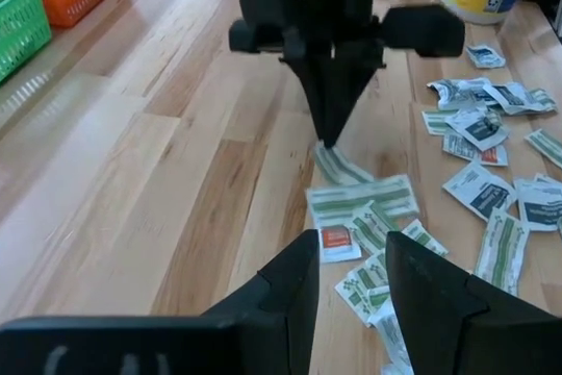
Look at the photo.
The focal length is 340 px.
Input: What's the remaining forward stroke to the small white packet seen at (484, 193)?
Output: Around 177mm
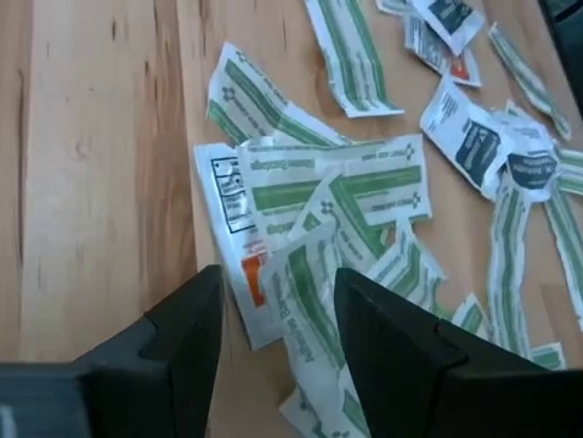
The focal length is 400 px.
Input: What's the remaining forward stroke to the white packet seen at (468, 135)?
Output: Around 104mm
